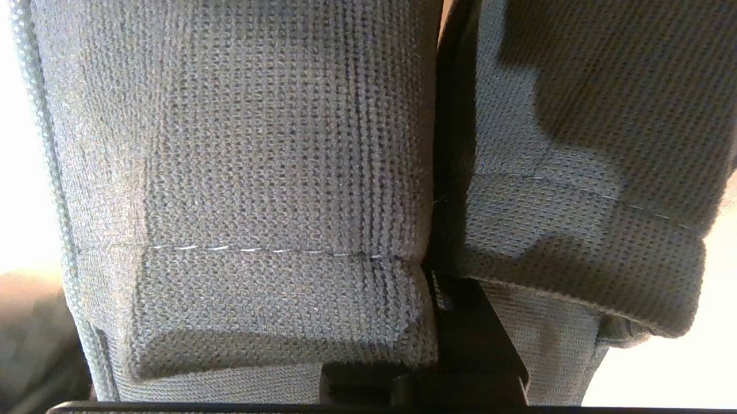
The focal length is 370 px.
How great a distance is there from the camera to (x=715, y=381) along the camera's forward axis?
30.6 cm

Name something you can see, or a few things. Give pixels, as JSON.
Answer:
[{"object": "knitted grey toe bands", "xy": [242, 172]}]

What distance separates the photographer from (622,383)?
326 millimetres
